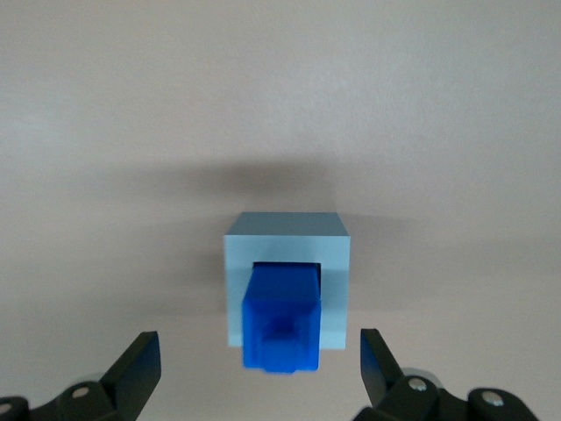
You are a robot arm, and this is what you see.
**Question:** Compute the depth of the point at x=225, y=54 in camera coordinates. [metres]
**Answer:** 0.290

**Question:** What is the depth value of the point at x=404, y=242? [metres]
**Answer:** 0.320

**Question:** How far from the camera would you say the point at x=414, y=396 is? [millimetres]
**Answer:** 89

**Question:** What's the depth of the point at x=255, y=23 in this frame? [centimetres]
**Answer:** 28.4

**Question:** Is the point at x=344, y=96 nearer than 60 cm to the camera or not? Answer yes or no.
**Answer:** Yes

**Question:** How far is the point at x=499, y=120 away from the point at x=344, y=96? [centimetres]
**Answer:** 13.9

